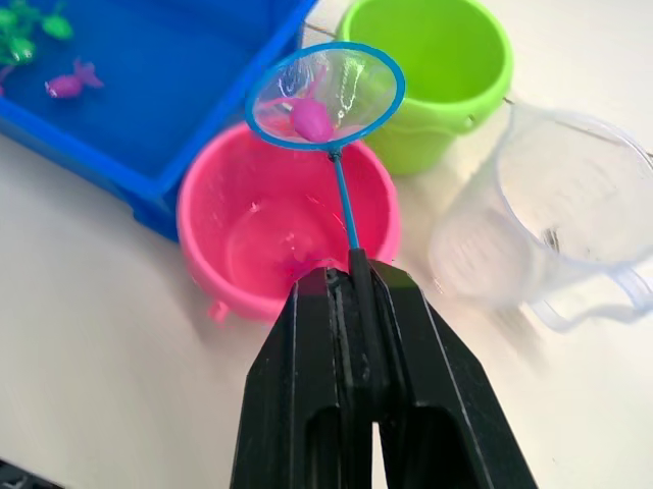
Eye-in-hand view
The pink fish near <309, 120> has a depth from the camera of 7.2 inches.
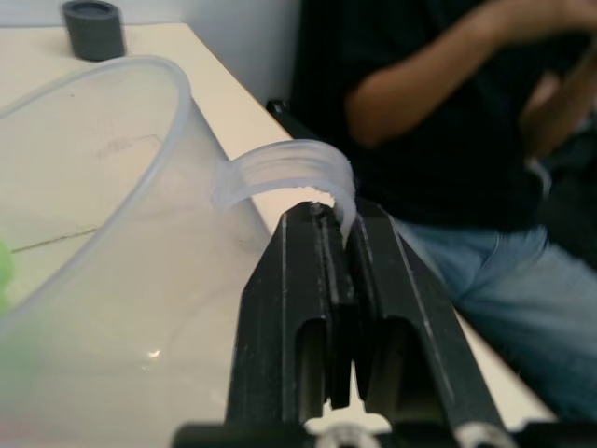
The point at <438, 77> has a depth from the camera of 19.9 inches.
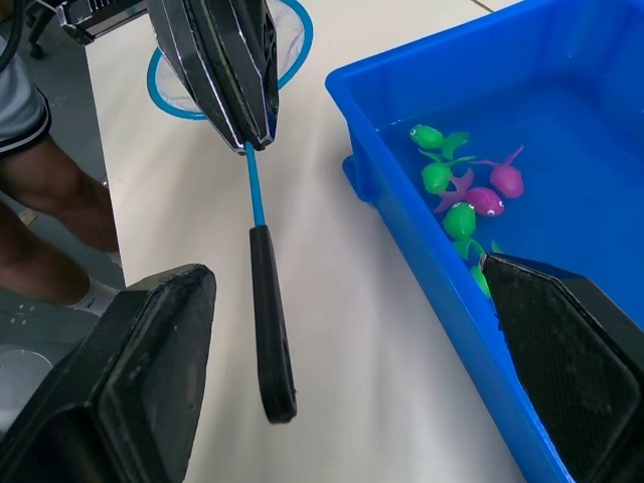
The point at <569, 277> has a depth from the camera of 2.8 inches.
